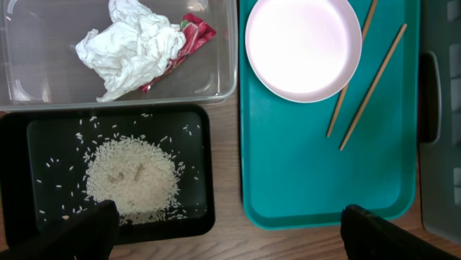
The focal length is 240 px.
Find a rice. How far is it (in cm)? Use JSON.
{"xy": [141, 188], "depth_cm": 35.4}
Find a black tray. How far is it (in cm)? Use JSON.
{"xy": [50, 141], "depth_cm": 33.4}
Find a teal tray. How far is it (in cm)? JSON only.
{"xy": [306, 179], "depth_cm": 38.9}
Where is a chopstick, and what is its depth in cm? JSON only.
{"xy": [404, 26], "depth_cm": 39.0}
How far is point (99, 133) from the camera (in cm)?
34.2
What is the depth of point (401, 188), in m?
0.41
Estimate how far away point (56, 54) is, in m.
0.33
